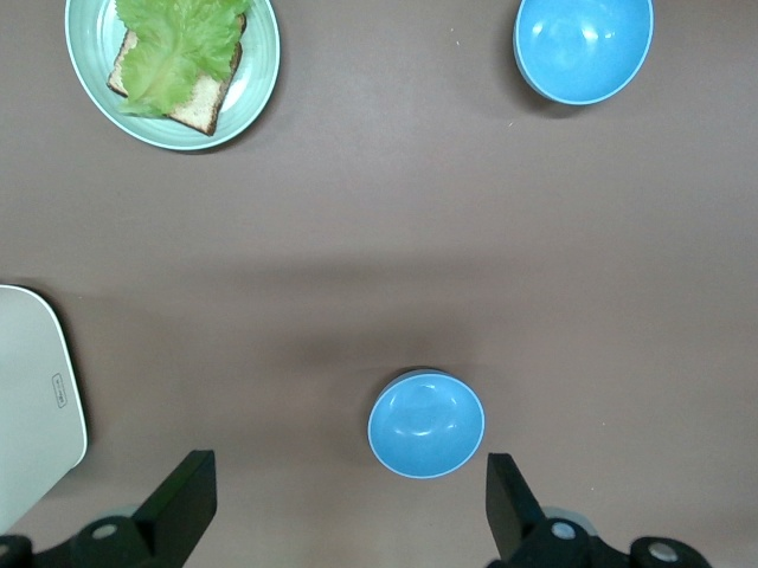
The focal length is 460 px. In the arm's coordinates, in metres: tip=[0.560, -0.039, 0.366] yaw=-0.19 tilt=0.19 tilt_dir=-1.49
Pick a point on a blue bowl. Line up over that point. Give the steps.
Blue bowl: pixel (428, 417)
Spot straight below the gripper: (356, 257)
Gap right in the picture ≈ 0.081 m
Gap up in the picture ≈ -0.199 m
Picture right, in the arm's axes = (cos(yaw), sin(yaw)) = (cos(-0.19), sin(-0.19)) = (0.982, -0.189)
Picture up, in the arm's axes = (-sin(yaw), cos(yaw)) = (0.189, 0.982)
Move = gap right × picture right + gap up × picture up = 0.081 × (0.982, -0.189) + (-0.199) × (0.189, 0.982) = (0.042, -0.211) m
Goal = tip + move = (0.560, -0.039) + (0.042, -0.211) = (0.602, -0.250) m
Distance to move = √(0.042² + (-0.211)²) = 0.215 m
Already lined up (within 0.02 m)? 0.215 ≥ 0.02, so no
